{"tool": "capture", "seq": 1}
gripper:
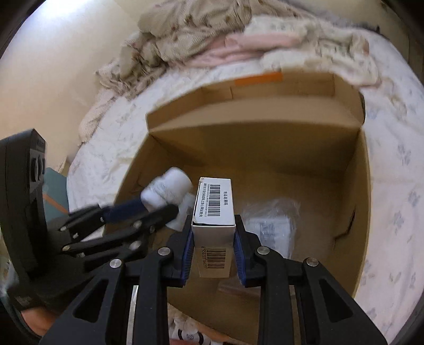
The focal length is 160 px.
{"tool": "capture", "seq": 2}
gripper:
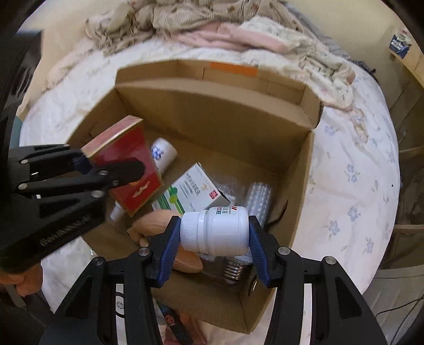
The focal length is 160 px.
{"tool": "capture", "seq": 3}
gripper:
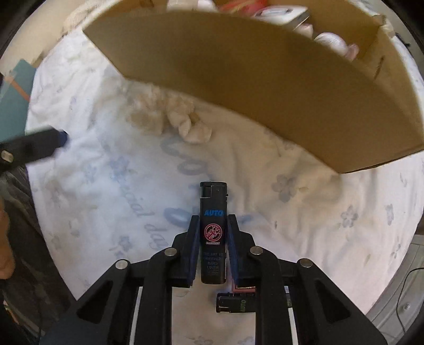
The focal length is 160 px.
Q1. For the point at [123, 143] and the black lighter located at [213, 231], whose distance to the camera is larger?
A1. The point at [123, 143] is the farther one.

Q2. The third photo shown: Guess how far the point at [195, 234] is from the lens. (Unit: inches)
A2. It's about 3.6 inches away.

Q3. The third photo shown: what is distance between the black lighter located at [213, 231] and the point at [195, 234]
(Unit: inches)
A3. That's roughly 0.7 inches.

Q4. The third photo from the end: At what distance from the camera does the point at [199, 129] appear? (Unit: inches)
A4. It's roughly 7.4 inches from the lens.

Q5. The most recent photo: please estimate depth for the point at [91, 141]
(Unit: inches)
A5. That's 5.8 inches.

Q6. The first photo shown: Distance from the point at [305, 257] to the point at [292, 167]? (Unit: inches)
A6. Looks like 4.4 inches.

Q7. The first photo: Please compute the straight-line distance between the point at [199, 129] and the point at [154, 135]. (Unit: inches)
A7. They're about 3.3 inches apart.

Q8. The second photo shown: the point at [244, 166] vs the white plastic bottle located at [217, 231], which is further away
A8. The point at [244, 166], I'd say.

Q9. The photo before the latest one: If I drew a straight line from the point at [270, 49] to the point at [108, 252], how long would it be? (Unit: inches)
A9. Estimated: 18.2 inches.

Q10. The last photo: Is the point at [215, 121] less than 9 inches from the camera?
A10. yes

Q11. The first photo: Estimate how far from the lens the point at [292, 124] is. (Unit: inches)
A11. The point at [292, 124] sits about 5.3 inches away.

